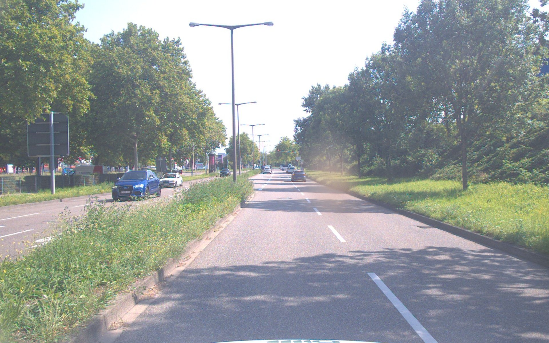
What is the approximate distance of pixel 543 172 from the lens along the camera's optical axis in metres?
20.5

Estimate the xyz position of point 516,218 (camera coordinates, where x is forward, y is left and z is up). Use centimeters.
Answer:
(1097, -564, -112)

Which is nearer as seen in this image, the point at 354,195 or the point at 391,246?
the point at 391,246

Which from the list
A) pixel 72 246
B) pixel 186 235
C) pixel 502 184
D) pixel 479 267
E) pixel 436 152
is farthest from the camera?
pixel 436 152

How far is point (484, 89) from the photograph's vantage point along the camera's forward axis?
833 inches

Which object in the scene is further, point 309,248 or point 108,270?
point 309,248

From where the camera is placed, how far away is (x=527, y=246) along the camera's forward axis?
8.49 metres

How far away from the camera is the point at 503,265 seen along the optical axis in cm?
763

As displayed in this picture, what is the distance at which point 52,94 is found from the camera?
22.0 metres

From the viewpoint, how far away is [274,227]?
1205 cm

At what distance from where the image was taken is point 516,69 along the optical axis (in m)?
18.6

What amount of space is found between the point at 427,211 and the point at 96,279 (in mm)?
11462

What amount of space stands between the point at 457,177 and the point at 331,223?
18160 mm

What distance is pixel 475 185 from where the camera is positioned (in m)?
22.8

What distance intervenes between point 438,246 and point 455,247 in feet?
1.19

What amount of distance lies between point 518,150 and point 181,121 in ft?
114

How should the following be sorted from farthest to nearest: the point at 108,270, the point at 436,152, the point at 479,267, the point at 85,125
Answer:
the point at 85,125 > the point at 436,152 > the point at 479,267 > the point at 108,270

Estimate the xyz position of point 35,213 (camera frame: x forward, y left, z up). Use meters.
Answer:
(17.66, 9.32, -1.65)

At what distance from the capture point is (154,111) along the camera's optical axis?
46.4 metres

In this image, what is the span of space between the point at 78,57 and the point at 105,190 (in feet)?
36.7

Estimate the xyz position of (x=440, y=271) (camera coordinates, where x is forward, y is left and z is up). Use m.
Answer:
(7.07, -2.47, -1.49)

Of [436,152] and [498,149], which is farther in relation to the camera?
[436,152]

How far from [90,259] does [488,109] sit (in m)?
17.2
